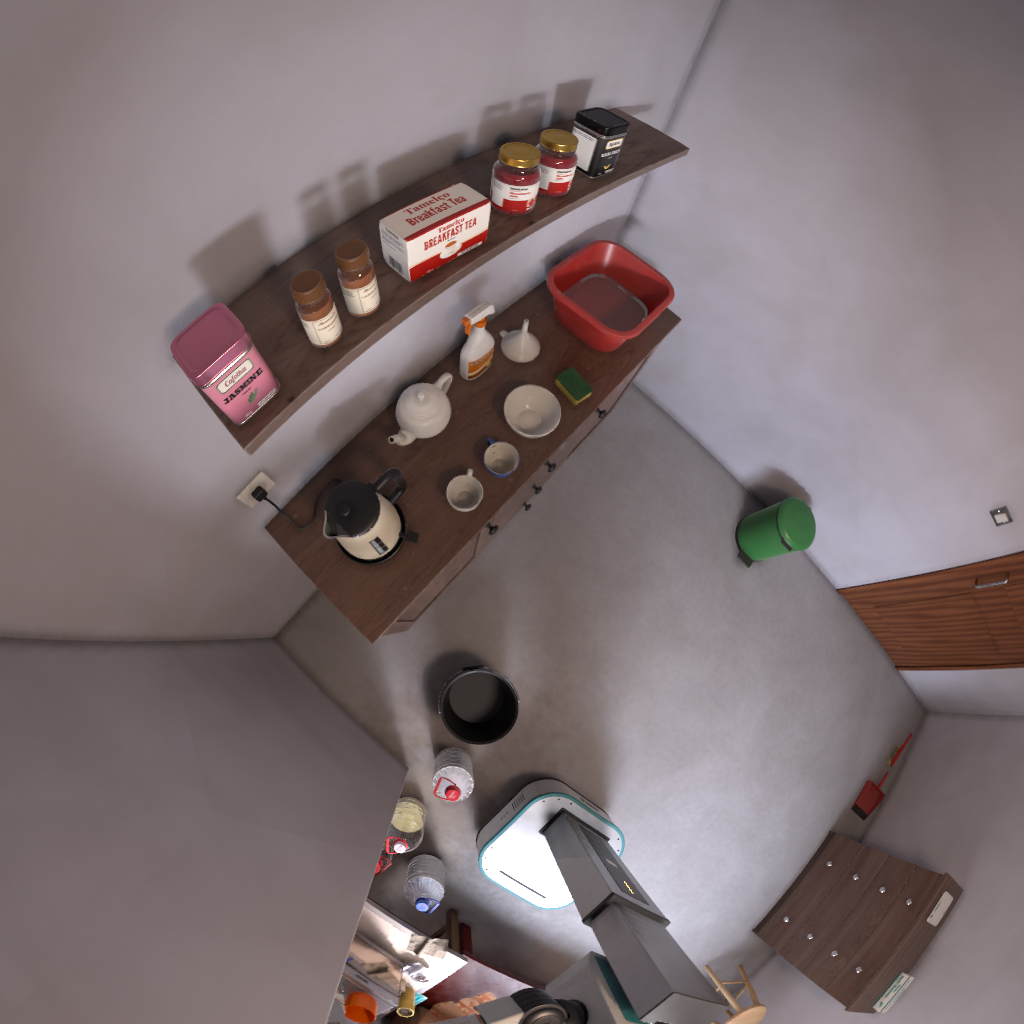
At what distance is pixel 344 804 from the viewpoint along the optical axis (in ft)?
3.267

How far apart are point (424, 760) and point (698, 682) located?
128.9cm

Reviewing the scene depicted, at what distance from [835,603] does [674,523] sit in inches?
46.62

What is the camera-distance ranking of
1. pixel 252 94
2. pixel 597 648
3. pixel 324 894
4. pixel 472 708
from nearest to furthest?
pixel 252 94 < pixel 324 894 < pixel 472 708 < pixel 597 648

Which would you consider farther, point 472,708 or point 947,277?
point 472,708

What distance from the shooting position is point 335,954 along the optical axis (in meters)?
0.451

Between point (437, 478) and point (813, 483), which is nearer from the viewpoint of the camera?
point (437, 478)

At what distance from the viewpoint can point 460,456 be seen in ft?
3.736

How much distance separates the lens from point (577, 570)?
192.0 centimetres

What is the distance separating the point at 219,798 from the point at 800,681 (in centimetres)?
252.0

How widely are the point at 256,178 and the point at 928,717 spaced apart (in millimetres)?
4060

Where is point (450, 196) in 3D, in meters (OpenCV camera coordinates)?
(-0.081, -0.417, 0.479)

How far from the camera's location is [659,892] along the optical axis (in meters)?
1.561

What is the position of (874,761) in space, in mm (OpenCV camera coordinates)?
(2317, 1595, 1833)

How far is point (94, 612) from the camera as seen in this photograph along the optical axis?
0.594 m

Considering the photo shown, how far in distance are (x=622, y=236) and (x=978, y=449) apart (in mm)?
1590

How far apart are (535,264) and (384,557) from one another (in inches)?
37.26

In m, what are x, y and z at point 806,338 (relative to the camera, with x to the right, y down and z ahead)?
(1.055, -0.622, 1.260)

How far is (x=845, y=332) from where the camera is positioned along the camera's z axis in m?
1.114

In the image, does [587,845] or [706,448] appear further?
[706,448]

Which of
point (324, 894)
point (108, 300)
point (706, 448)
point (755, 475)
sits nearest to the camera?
point (108, 300)

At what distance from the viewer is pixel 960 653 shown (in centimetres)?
144.2

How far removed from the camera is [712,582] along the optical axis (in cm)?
198.3
